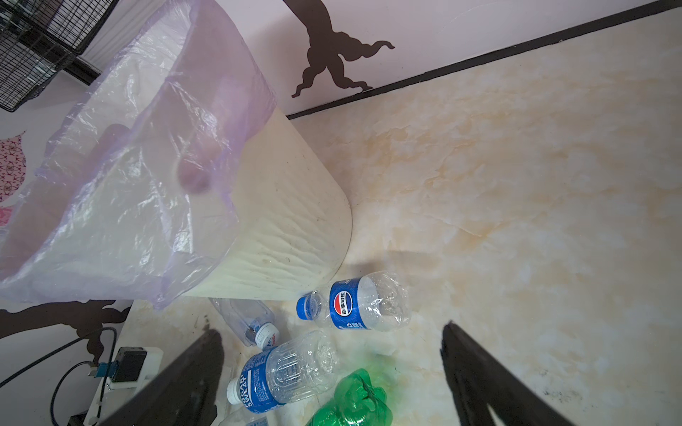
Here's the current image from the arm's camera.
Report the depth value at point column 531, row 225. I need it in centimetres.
27.3 centimetres.
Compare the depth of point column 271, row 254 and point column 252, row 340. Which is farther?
Point column 252, row 340.
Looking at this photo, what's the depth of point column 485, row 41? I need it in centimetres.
39.8 centimetres.
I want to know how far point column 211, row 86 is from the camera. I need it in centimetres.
15.4 centimetres.
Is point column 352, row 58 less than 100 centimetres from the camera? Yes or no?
Yes.
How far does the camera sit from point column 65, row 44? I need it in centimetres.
52.2 centimetres.
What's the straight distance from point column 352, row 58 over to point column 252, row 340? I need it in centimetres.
50.1 centimetres.
